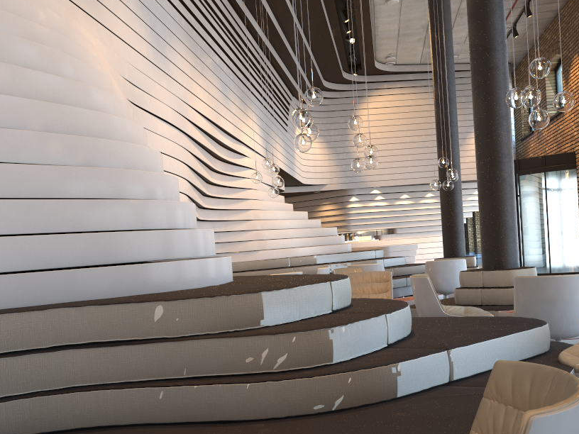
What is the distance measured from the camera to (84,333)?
2718 mm

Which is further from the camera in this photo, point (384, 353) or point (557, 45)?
point (557, 45)

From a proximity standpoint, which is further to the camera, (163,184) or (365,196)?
(365,196)

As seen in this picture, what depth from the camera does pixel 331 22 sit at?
1422cm

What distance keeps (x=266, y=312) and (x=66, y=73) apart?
75.9 inches

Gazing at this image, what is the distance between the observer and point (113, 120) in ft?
12.4

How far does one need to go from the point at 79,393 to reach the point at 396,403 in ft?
4.58

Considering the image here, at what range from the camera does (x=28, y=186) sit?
310 centimetres

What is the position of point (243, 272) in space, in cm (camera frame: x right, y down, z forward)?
(-80, 96, 1072)

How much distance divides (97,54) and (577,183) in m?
12.6

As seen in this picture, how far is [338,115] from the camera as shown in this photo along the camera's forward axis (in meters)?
19.1

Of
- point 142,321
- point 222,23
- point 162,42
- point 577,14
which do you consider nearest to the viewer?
point 142,321

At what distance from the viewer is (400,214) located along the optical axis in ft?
65.6

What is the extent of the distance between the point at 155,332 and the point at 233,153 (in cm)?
759

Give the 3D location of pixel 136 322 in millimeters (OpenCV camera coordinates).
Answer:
(-685, 471, 2746)

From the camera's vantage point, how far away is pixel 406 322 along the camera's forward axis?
135 inches

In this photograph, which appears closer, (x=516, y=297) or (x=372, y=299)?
(x=372, y=299)

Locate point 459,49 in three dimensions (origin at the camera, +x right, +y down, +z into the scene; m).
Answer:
(4.64, -4.54, 17.86)

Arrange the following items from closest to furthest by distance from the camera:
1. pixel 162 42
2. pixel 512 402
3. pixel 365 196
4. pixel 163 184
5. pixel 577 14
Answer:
pixel 512 402, pixel 163 184, pixel 162 42, pixel 577 14, pixel 365 196

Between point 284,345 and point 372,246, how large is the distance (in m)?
17.5

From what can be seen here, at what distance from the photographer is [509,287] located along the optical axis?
641cm

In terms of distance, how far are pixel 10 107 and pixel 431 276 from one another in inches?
270

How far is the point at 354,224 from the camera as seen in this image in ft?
64.4
